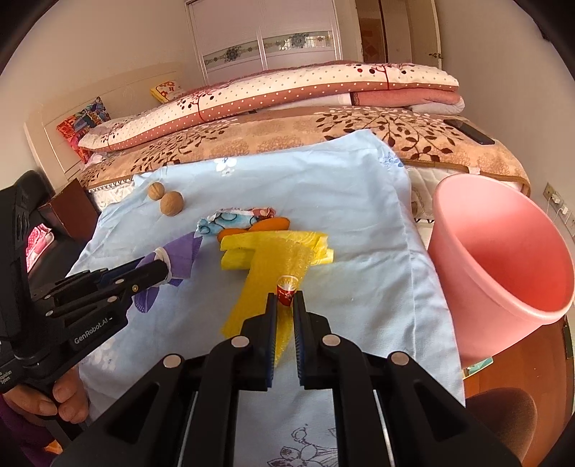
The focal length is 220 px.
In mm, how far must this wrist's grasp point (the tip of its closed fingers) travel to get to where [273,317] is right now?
36

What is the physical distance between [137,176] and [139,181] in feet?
0.066

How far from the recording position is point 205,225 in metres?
0.237

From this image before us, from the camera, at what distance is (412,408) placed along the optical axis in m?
0.041

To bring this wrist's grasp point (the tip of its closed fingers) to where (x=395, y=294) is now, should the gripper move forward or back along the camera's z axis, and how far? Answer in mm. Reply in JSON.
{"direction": "forward", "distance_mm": 27}

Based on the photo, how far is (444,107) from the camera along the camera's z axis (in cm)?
45.8

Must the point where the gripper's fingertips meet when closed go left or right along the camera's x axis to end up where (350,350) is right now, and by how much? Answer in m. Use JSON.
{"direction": "right", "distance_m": 0.022}

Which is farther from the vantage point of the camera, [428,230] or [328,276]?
[428,230]

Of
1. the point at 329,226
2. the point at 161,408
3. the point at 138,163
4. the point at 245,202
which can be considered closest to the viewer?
the point at 161,408

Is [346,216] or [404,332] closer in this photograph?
[404,332]

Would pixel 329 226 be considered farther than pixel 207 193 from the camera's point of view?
No

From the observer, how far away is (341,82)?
48.9 cm

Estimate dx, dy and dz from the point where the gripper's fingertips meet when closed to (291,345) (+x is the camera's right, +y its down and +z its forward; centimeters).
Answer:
(0.3, 3.7, 1.9)

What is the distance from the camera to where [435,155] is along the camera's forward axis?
13.86 inches

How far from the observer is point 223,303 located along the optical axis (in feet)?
0.600

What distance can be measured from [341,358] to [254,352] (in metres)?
0.032

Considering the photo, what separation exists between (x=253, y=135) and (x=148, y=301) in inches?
17.65

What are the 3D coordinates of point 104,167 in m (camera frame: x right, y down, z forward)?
(-0.827, -0.351, 0.715)

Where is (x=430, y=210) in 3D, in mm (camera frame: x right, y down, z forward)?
(351, -81, 450)

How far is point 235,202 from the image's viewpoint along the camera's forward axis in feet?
0.976

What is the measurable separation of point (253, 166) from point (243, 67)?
8.756 ft

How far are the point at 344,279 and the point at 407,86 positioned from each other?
2.052 feet

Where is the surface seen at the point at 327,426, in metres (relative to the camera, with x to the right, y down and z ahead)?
(0.026, 0.113, 0.101)

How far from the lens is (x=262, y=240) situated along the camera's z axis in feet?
0.537

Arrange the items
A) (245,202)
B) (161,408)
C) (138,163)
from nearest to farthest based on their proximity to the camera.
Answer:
(161,408), (245,202), (138,163)

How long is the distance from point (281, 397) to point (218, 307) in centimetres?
9.3

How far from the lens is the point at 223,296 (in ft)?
0.617
